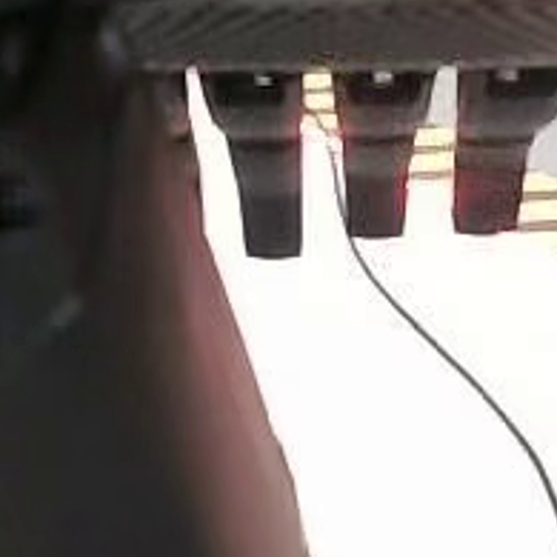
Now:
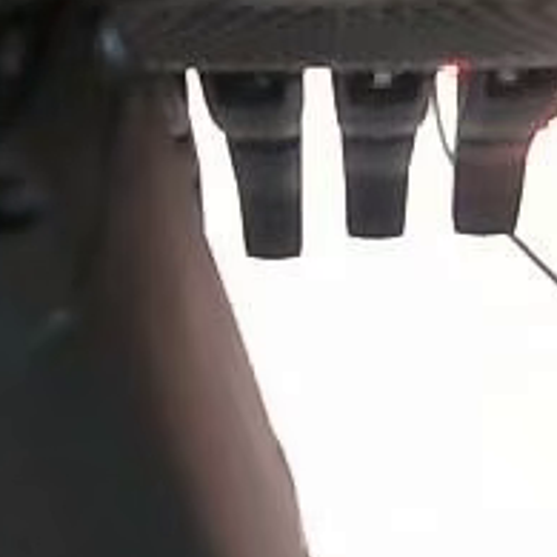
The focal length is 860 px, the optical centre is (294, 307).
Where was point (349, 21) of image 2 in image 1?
on the gripper
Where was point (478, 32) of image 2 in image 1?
on the gripper
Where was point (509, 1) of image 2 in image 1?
on the gripper
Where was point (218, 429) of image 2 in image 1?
on the gripper
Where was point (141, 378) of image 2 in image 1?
on the gripper
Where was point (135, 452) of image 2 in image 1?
on the gripper
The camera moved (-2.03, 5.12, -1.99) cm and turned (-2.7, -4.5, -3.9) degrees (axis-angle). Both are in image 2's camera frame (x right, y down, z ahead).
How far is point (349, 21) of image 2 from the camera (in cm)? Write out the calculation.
Same point in image 1: it moves with the camera, so can't triangulate
Estimated depth ≈ 6.2 cm
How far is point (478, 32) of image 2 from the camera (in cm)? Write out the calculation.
Same point in image 1: it moves with the camera, so can't triangulate
Estimated depth ≈ 6.5 cm
